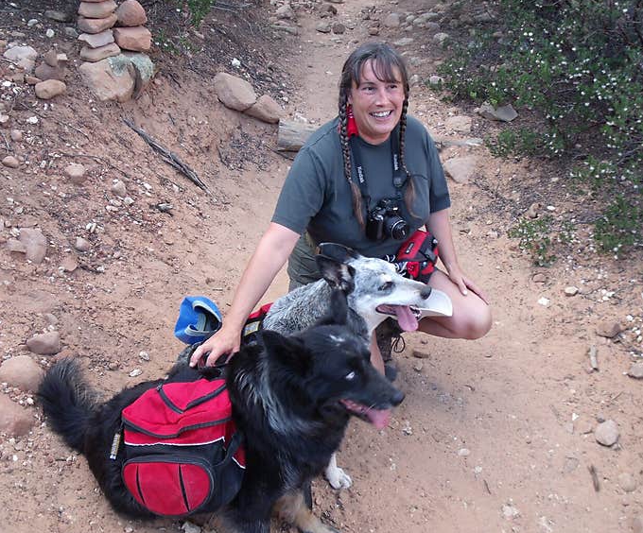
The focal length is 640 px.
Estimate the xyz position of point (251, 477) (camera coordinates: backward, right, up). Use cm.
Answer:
(-299, -33, -99)

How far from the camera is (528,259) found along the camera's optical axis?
17.0ft

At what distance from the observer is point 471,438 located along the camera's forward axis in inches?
152

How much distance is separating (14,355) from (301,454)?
1881 mm

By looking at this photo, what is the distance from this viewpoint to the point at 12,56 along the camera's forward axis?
5.56 m

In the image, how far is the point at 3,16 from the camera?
596 centimetres

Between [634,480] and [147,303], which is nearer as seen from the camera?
[634,480]

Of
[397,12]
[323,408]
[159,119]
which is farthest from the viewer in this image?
[397,12]

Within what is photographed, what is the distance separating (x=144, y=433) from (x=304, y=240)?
63.1 inches

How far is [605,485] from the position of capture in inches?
137

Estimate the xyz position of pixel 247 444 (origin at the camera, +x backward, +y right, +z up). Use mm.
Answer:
(-2942, -341, -820)

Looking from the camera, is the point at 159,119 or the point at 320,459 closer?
the point at 320,459

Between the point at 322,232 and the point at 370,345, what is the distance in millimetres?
723

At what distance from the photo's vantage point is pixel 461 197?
19.8ft

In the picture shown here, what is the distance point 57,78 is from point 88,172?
3.23 feet

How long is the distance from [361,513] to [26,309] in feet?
7.81

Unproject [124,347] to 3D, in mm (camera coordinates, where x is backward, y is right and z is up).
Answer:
(-4198, -1269, -524)

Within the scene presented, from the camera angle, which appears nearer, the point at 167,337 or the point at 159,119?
the point at 167,337

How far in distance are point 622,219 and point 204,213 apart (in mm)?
3445

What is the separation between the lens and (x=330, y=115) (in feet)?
24.1

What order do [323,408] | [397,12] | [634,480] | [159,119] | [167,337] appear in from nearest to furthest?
[323,408] → [634,480] → [167,337] → [159,119] → [397,12]

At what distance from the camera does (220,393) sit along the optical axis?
2.95 m

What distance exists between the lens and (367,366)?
8.82 ft
